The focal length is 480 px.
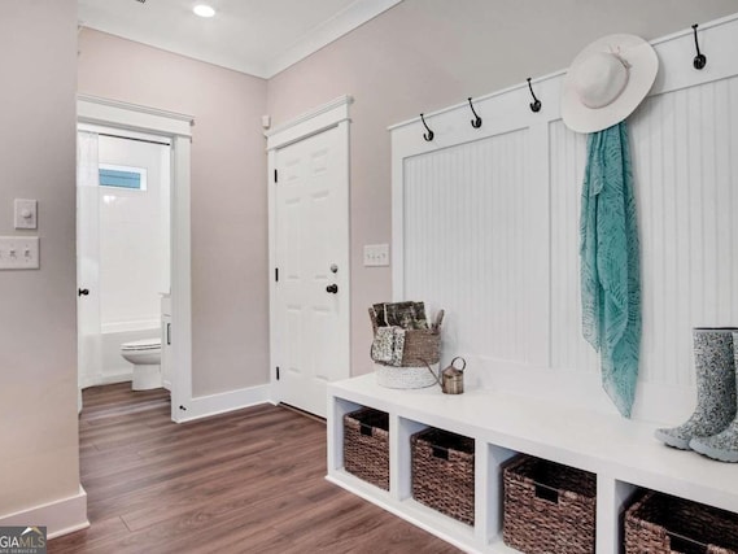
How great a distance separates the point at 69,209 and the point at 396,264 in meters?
1.51

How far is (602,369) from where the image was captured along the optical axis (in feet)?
5.69

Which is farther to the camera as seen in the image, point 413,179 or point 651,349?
point 413,179

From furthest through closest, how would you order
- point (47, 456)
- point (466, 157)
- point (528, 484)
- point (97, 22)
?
point (97, 22)
point (466, 157)
point (47, 456)
point (528, 484)

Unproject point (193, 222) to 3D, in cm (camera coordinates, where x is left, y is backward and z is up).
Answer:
(120, -331, 37)

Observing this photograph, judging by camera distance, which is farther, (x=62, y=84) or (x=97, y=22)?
(x=97, y=22)

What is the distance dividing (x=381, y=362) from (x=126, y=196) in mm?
3835

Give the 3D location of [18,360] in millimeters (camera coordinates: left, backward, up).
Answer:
(1290, -1790, -306)

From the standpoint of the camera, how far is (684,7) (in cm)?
160

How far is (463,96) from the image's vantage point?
7.45 feet

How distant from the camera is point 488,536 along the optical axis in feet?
5.43

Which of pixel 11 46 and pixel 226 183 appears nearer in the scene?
pixel 11 46

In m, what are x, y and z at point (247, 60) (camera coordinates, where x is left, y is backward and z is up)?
(0.89, -3.51, 1.58)

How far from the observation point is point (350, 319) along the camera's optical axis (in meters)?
2.93

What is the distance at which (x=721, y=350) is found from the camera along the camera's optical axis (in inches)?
54.9

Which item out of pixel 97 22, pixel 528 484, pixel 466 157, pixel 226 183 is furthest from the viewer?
pixel 226 183

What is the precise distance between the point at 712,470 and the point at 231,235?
306cm

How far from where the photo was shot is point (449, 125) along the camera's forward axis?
232 cm

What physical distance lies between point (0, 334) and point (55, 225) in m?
0.44

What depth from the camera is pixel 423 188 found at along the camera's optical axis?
8.08 ft

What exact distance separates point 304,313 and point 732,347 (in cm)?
248

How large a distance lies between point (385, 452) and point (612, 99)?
165cm

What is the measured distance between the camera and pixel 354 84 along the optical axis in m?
2.89
